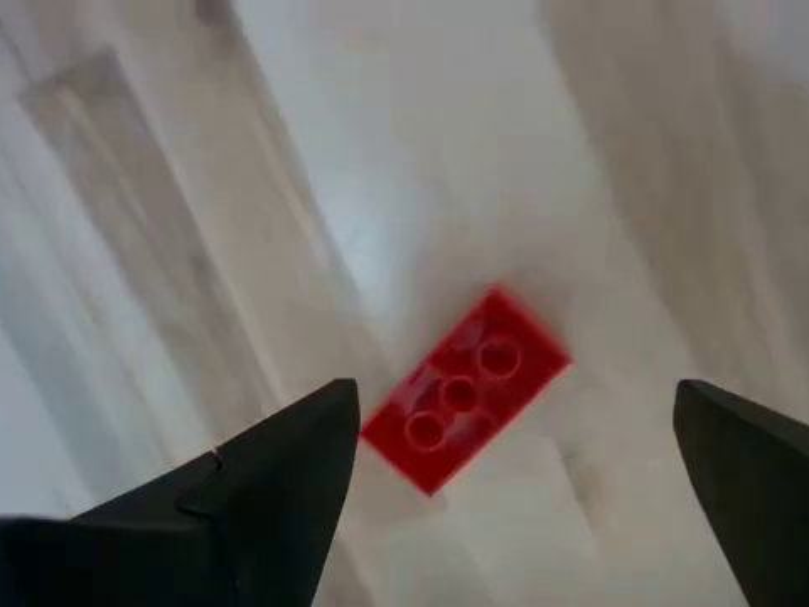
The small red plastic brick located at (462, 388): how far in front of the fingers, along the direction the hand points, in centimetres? 5.1 cm
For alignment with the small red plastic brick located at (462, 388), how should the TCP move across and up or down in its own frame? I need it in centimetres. left 1.4 cm / down 2.4 cm
